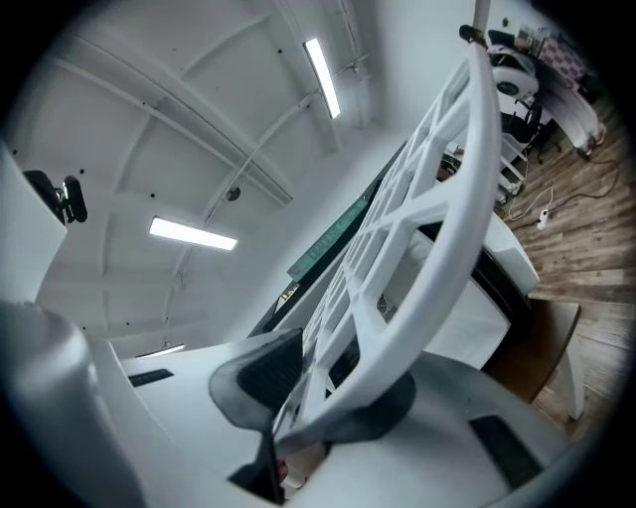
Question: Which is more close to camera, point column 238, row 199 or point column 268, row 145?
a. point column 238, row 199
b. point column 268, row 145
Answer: b

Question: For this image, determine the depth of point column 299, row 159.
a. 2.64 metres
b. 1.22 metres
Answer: a

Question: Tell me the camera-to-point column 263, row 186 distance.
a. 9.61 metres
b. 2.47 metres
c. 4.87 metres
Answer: b

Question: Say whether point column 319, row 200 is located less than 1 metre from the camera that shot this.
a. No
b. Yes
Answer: a

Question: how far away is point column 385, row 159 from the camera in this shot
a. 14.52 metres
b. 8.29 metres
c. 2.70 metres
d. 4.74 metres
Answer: c

